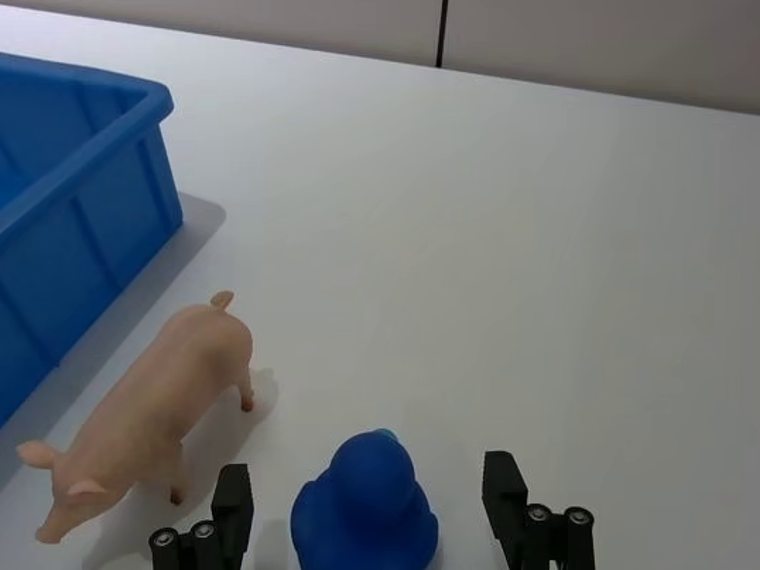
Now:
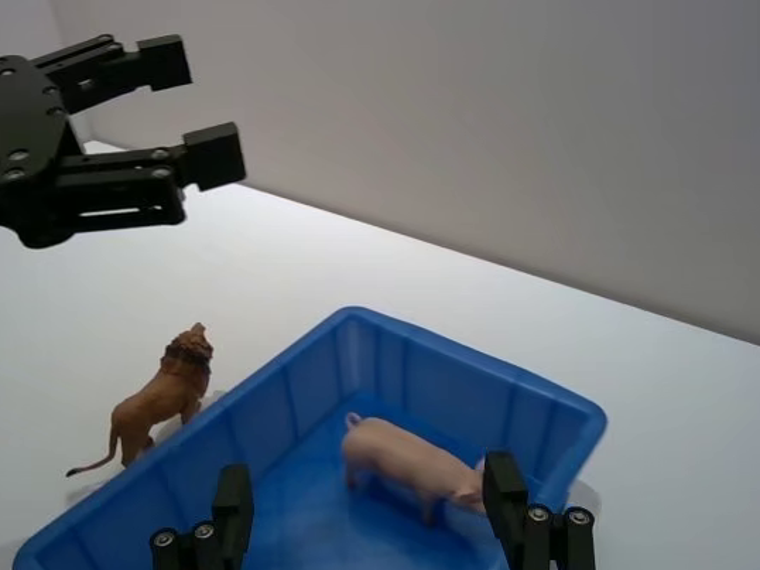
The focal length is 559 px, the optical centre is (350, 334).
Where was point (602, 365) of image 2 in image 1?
[256, 101]
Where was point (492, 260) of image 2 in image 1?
[160, 28]
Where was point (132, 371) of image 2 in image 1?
out of view
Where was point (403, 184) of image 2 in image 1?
out of view
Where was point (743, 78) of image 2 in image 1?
out of view
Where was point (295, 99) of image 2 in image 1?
out of view
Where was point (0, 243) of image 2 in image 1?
out of view
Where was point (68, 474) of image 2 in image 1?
out of view
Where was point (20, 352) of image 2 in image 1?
out of view
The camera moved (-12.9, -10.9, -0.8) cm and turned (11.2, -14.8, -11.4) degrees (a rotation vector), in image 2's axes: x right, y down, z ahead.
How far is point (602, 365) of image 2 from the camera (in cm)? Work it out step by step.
In image 1: (256, 101)
Lens distortion: small
Corrected for the turn = (256, 101) rotated by (-11.2, 14.8, 11.4) degrees = (437, 222)
Disparity in x = 437 − 602 = -165 px
Pixels from centre = 437 − 350 = 87 px
Depth = (focal length × move right − pixels from centre × move ahead) ÷ disparity = (559 × (-12.9) − 87 × (-0.8)) ÷ (-165) = (-7211.1 − (-69.6)) ÷ (-165) = -7141.5 ÷ (-165) = 43.3 cm
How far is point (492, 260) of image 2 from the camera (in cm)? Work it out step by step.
In image 1: (160, 28)
Lens distortion: small
Corrected for the turn = (160, 28) rotated by (-11.2, 14.8, 11.4) degrees = (365, 152)
Disparity in x = 365 − 492 = -127 px
Pixels from centre = 365 − 350 = 15 px
Depth = (focal length × move right − pixels from centre × move ahead) ÷ disparity = (559 × (-12.9) − 15 × (-0.8)) ÷ (-127) = (-7211.1 − (-12)) ÷ (-127) = -7199.1 ÷ (-127) = 56.7 cm
